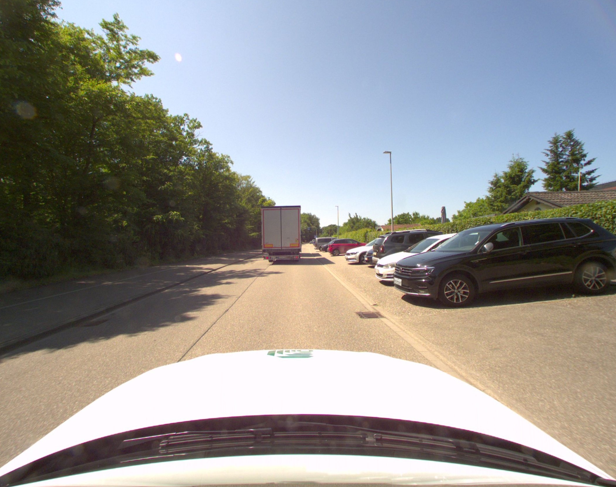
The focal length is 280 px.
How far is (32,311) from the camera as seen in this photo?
6001 millimetres

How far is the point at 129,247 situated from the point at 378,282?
15401 mm

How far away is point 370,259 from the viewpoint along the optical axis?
1403 centimetres

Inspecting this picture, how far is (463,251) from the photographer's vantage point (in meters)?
6.30

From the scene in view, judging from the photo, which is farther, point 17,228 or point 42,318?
point 17,228

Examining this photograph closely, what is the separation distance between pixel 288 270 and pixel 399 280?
7.41 m

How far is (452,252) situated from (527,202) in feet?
40.7

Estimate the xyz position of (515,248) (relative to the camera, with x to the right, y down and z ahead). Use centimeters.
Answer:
(426, 10, 623)

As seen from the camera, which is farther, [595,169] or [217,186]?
[595,169]

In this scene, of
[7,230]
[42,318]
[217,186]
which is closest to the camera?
[42,318]

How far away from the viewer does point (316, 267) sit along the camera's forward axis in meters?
15.1

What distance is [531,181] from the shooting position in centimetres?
3635

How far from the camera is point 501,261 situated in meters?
6.22

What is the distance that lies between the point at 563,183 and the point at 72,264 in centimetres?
5123

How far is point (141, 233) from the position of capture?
1924 cm

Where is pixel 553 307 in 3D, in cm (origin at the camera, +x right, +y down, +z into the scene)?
(420, 108, 525)

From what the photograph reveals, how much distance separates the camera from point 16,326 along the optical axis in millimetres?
4940

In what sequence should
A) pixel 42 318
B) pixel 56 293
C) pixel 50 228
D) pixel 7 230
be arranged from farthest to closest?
1. pixel 50 228
2. pixel 7 230
3. pixel 56 293
4. pixel 42 318

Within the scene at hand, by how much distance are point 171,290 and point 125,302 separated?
196 centimetres

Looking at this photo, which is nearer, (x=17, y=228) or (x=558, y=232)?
(x=558, y=232)

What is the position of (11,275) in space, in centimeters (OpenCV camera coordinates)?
(-1080, 114, 946)

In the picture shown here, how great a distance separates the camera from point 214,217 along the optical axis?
105ft

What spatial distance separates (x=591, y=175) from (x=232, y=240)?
48.4 metres
